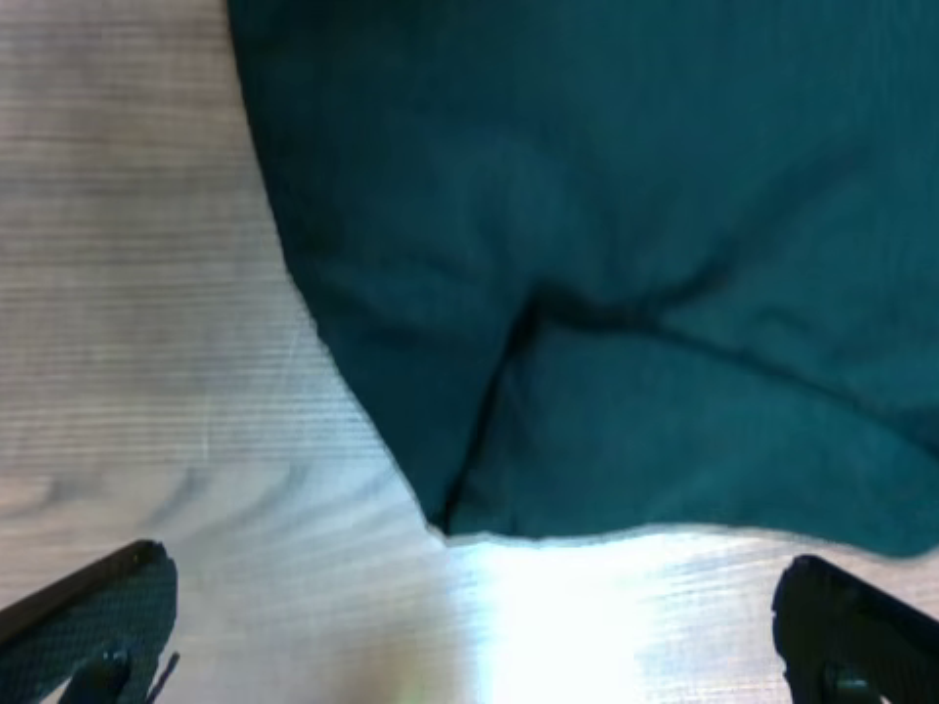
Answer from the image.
Relative to the hand, does the fabric @ 693,233 fall on the left or right?
(1) left (2) right
-> 2
The fabric @ 693,233: how far above or below the gripper axis, as the wrist camera sees it?
(1) 0.029 metres down (2) 0.029 metres up
-> 2
How far ahead, along the approach direction, is the fabric @ 693,233 from the gripper fingers?
(1) 0.087 metres (2) 0.051 metres (3) 0.030 metres
-> 1
